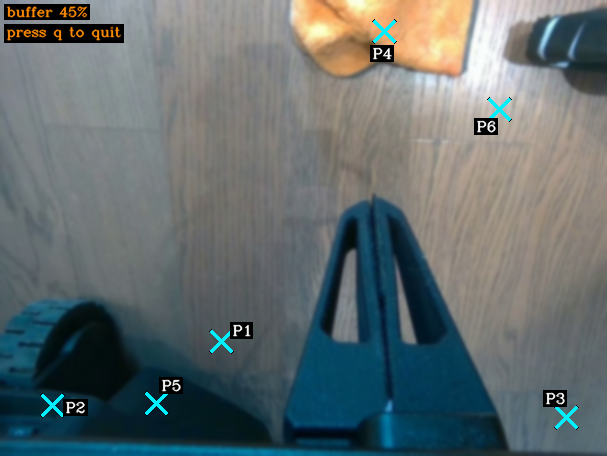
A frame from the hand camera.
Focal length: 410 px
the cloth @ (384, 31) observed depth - 326 millimeters
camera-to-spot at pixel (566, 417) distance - 503 millimeters
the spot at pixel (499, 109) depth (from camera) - 386 millimeters
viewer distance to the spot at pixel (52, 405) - 372 millimeters
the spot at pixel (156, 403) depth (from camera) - 467 millimeters
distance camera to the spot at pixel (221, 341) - 523 millimeters
